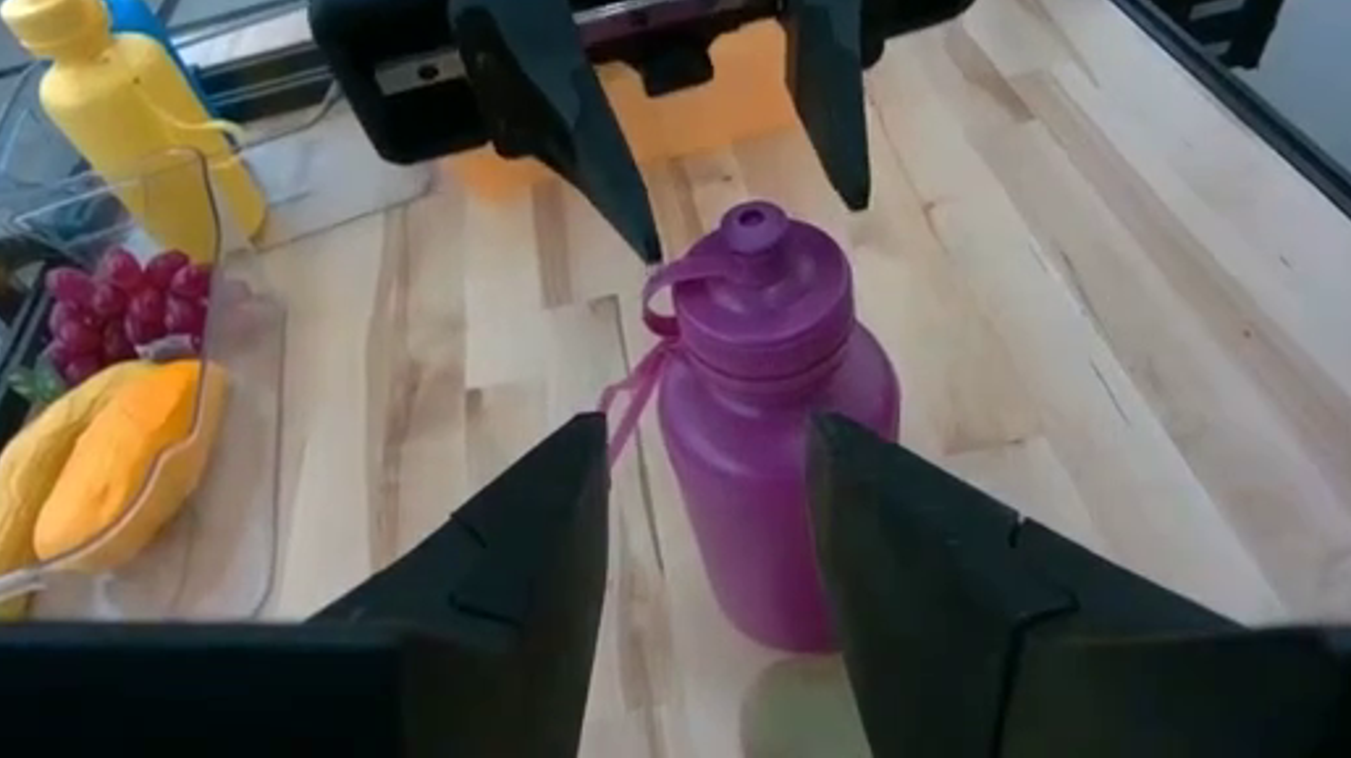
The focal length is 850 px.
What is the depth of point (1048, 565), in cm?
6.6
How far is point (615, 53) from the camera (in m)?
0.250
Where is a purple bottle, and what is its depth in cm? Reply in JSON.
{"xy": [769, 360], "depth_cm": 20.7}
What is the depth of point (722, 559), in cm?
27.3
